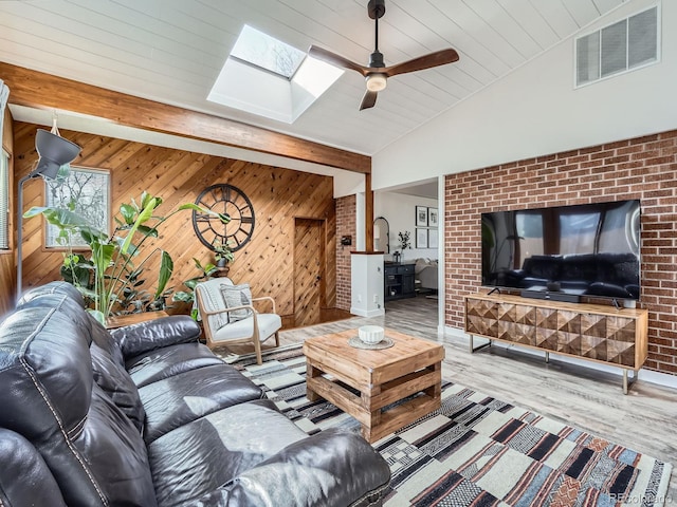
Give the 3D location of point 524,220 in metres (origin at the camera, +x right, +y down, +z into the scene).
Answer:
(2.07, -0.37, 3.51)

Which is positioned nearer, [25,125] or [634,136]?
[634,136]

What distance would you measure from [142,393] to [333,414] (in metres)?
1.28

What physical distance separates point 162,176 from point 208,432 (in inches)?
166

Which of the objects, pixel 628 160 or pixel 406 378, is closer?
pixel 406 378

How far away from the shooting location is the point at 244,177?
17.4 feet

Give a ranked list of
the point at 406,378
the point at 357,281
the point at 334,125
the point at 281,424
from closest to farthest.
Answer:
the point at 281,424, the point at 406,378, the point at 334,125, the point at 357,281

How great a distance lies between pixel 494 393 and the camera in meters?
2.66

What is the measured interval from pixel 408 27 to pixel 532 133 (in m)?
1.83

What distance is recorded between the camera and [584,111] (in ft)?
10.5

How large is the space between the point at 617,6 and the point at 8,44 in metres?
5.27

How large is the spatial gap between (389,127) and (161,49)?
2992 mm

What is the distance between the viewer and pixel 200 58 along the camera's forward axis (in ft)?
9.46

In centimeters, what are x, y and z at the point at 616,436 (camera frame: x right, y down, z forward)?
(181, 120, 205)

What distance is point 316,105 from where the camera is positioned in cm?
384

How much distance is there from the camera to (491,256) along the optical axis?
382 centimetres

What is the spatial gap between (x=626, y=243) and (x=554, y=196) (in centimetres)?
85

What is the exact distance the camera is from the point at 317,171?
240 inches

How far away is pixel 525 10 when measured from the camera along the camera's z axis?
290 cm

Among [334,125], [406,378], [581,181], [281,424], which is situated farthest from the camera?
[334,125]

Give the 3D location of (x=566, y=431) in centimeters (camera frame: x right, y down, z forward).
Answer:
(153, 119, 210)

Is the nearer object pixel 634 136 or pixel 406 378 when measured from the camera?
pixel 406 378

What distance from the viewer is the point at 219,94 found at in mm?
3486
